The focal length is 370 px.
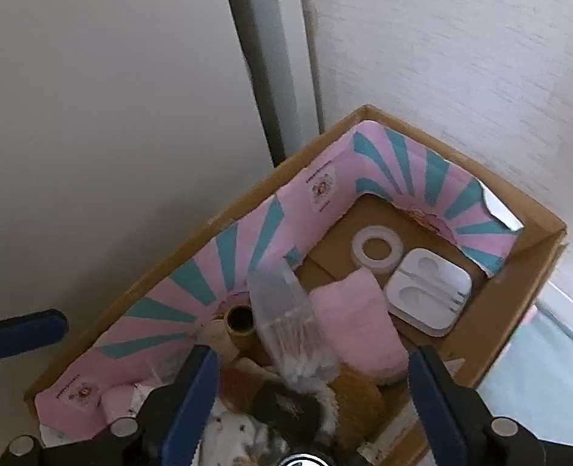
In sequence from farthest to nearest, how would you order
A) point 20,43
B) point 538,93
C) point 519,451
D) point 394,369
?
point 394,369 → point 538,93 → point 20,43 → point 519,451

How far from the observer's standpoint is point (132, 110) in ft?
0.754

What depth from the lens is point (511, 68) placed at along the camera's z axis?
201 millimetres

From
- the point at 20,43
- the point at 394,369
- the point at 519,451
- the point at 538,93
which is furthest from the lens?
the point at 394,369

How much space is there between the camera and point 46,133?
0.632 feet

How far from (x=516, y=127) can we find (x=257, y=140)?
221 millimetres

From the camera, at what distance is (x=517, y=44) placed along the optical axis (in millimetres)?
186

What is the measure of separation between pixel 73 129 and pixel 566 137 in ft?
1.066

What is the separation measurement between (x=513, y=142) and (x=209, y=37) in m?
0.232

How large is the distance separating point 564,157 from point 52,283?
0.390 m

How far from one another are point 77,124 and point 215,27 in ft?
0.372

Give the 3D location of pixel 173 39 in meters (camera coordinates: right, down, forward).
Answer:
(-0.076, -0.127, 0.216)

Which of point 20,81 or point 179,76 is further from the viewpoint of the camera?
point 179,76

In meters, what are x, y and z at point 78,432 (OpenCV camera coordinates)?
(-0.151, 0.139, 0.209)

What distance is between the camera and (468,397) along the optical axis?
0.079 metres

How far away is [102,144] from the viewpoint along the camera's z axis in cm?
22.8

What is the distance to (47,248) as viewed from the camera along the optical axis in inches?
9.25

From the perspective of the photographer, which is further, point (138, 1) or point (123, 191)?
point (123, 191)

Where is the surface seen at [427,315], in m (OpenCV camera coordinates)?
(0.116, 0.067, 0.288)

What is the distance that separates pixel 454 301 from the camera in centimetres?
28.9

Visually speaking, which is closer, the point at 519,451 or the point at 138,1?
the point at 519,451

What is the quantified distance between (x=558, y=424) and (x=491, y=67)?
0.990 ft

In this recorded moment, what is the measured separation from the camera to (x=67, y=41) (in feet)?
0.555
